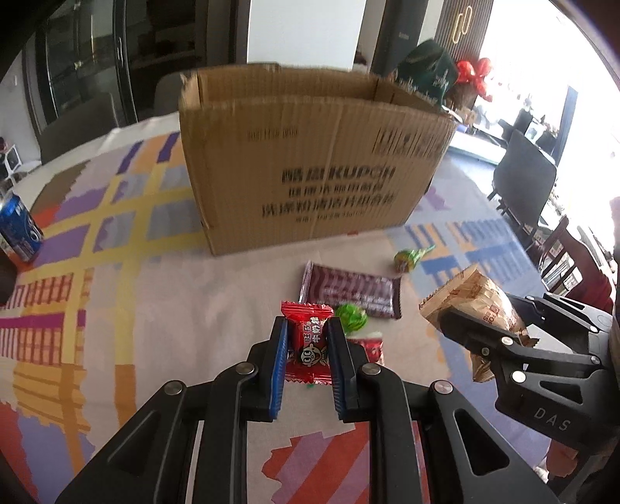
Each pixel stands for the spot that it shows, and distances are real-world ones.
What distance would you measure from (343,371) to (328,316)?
43 millimetres

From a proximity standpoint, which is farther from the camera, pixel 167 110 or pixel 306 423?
pixel 167 110

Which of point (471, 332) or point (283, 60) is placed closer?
point (471, 332)

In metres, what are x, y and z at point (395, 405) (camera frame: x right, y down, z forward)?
(0.026, 0.041, 0.057)

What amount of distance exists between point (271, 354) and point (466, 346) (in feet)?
0.353

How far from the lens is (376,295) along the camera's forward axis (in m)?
0.212

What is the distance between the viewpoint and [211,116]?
0.362ft

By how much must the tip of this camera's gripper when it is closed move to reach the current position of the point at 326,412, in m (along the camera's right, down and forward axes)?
(0.015, 0.078, 0.026)

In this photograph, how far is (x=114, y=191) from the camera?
0.269 m

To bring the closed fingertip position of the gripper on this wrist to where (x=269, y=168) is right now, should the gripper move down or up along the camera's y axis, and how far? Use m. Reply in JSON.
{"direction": "up", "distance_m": 0.102}

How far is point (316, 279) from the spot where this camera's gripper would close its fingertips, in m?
0.089

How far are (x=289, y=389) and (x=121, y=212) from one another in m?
0.302

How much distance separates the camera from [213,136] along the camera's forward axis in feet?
0.399

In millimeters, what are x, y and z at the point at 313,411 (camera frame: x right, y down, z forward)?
(5, 112, 156)

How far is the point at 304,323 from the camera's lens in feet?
0.371

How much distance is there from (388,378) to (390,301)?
150 millimetres

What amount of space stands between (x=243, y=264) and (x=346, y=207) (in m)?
0.112

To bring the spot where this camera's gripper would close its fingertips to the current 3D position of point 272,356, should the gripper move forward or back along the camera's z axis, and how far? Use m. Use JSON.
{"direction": "back", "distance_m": 0.048}

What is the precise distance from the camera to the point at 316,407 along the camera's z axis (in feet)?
0.518

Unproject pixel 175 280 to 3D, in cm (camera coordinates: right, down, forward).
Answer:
(-12.6, 1.6, 20.3)

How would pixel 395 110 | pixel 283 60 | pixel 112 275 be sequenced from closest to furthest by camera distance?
pixel 395 110 < pixel 112 275 < pixel 283 60

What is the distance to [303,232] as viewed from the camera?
0.231 meters

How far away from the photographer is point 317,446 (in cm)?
14.0

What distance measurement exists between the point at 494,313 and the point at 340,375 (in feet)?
0.350

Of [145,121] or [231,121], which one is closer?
[231,121]

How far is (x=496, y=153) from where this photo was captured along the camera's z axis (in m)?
2.065

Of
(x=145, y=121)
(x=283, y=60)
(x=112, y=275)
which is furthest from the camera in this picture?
(x=283, y=60)
